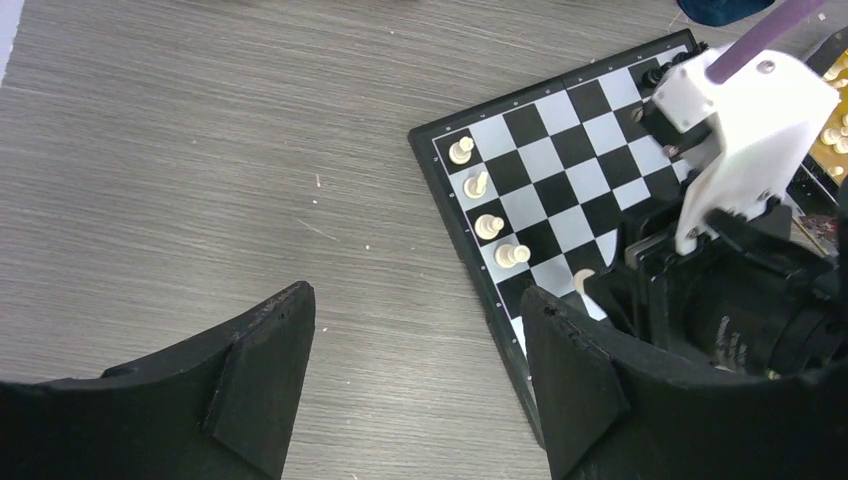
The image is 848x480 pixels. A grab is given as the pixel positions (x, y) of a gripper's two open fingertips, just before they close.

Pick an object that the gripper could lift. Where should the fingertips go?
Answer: [[510, 283], [521, 229]]

